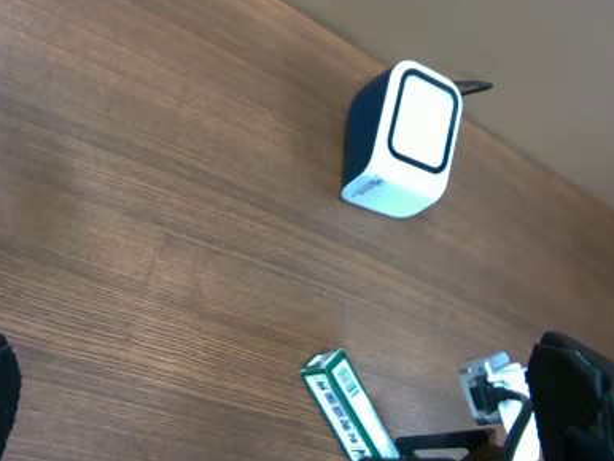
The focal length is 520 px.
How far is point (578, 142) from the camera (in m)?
0.64
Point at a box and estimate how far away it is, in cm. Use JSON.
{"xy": [330, 375], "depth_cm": 38.4}
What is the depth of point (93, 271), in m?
0.35
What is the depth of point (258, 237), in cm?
42.4
